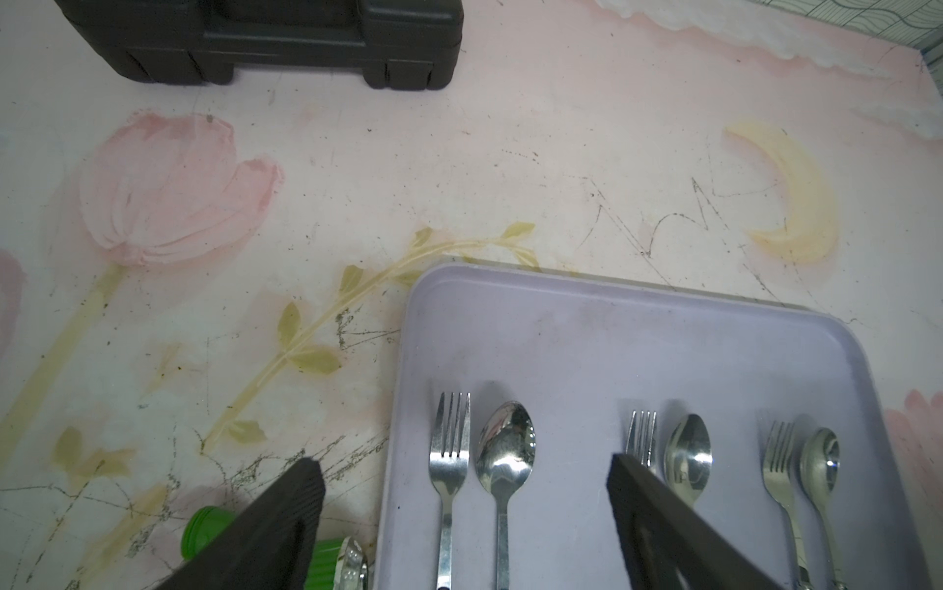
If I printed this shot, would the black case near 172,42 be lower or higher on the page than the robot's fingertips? Higher.
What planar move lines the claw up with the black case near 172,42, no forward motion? Left 7.1 inches, up 4.8 inches.
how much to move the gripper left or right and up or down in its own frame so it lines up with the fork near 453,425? Left 0.3 inches, down 2.9 inches.
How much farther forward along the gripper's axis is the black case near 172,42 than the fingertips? Around 7.1 inches.
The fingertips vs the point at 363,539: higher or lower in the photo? Higher.
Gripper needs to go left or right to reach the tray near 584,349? Right.
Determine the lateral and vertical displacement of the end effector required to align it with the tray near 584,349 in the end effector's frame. Right 3.4 inches, down 2.2 inches.
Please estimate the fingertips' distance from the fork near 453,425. Around 4.4 inches.
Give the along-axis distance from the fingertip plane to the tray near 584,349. Around 5.2 inches.
